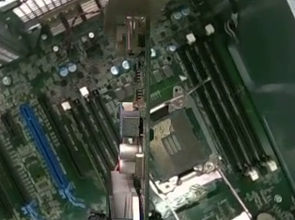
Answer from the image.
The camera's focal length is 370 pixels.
So how far away from us is the processor socket near (195, 174) in this picture? A rough figure will do.
37 cm.
I want to know how far point (213, 38) is from the camera. A rough figure will do.
37 cm.
What's the distance to point (168, 43) from the camera position? A rough figure will do.
37 cm.
Which of point (272, 39) and point (7, 169) is the camera farther from?
Point (7, 169).
Compute the depth of point (224, 139) in camera coordinates. A rough figure will do.
38 cm.
What distance separates point (244, 38) from the camera? A rough figure will do.
34 cm.
If you measured straight from point (244, 38) to the processor socket near (195, 174) with a ruler, what would you get? A rough figure will do.
14 cm.
If you stretched a string from point (224, 139) straight to point (168, 43), how long would it be? A rough figure will do.
11 cm.
